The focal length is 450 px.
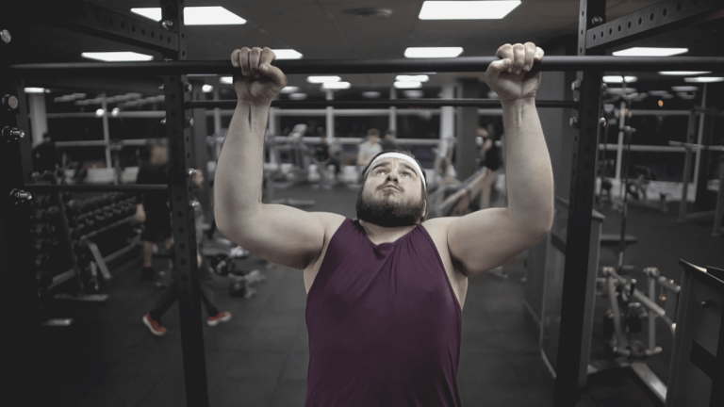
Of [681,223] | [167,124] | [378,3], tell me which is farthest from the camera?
[681,223]

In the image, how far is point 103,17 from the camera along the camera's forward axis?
1.16 metres

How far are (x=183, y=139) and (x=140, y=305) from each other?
108 inches

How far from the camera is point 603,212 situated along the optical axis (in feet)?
23.8

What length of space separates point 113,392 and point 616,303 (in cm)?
304

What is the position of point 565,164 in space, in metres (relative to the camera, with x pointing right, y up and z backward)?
(1.55, 0.30, -3.45)

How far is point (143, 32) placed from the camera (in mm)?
1327

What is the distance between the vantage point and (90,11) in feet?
3.64

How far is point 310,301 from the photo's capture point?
3.55 ft

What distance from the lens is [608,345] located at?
9.74 feet

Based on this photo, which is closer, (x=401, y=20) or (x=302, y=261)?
(x=302, y=261)

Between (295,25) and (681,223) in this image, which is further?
(681,223)

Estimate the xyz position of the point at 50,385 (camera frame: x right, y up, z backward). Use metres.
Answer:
(-1.81, -1.06, -2.63)

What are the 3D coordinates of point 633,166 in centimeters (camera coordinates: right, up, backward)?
(456, 62, -759)

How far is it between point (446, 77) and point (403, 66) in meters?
6.69

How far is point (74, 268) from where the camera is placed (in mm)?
3877

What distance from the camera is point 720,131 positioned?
7938mm

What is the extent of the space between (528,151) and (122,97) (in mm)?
10142

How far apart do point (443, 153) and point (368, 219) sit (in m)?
6.79

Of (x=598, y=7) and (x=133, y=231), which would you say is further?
(x=133, y=231)

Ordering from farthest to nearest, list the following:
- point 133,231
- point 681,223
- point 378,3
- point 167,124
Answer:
point 681,223, point 133,231, point 378,3, point 167,124

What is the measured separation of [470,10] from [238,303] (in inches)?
112

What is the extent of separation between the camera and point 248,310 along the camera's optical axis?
364 centimetres
